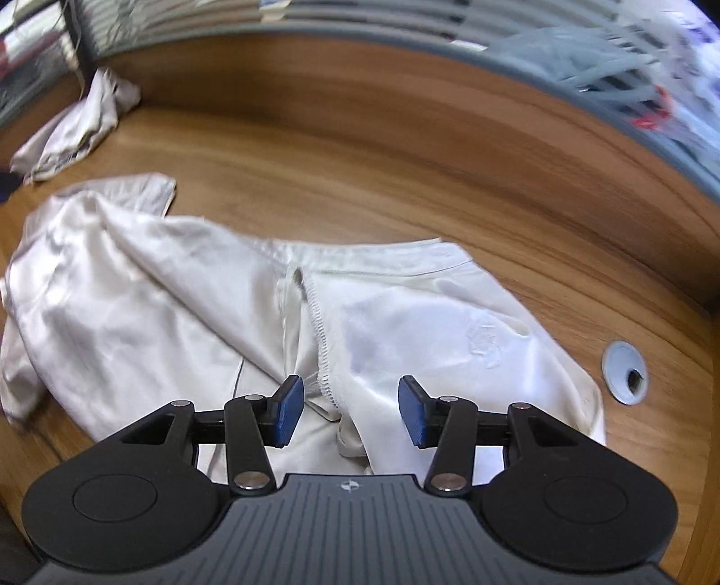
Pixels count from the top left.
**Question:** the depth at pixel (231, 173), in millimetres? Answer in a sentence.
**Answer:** From the viewpoint of this photo, pixel (231, 173) is 339 mm away.

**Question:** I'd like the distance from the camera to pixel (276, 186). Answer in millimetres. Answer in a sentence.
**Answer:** Pixel (276, 186) has a depth from the camera of 324 mm.

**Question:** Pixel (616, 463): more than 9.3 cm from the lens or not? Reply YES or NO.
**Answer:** NO

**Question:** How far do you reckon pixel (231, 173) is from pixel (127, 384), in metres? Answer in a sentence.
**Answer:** Measured point to point, pixel (231, 173) and pixel (127, 384) are 0.245 m apart.

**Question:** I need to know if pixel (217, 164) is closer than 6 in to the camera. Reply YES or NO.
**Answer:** NO

